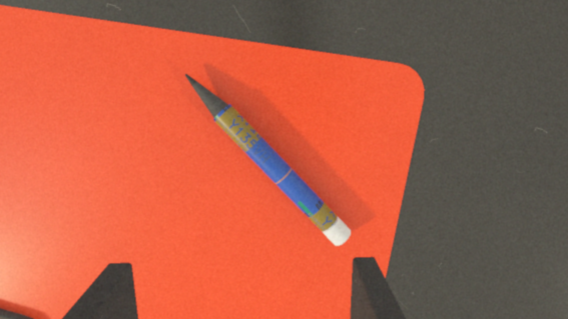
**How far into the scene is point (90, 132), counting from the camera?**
Approx. 22.2cm.

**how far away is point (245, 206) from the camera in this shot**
Approx. 22.9cm.

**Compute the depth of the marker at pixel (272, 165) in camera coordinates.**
Approx. 20.9cm.

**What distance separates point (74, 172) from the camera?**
Approx. 22.8cm.

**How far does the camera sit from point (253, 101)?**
Approx. 21.4cm.

